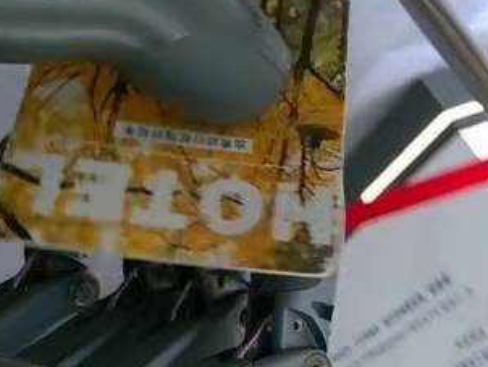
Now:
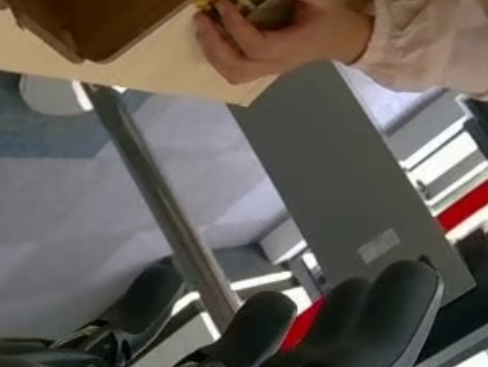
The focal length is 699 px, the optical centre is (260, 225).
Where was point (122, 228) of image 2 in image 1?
[367, 51]
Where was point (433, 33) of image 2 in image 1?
out of view
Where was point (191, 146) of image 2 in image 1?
out of view
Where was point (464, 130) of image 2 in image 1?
out of view
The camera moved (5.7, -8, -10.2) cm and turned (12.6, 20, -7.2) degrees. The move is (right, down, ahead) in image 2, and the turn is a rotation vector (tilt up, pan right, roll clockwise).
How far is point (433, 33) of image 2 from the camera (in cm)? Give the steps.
Match in image 1: out of view, so can't triangulate
Depth by eye ~ 58.7 cm
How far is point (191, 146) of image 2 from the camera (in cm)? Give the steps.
Match in image 1: out of view, so can't triangulate
Depth by eye ~ 244.1 cm
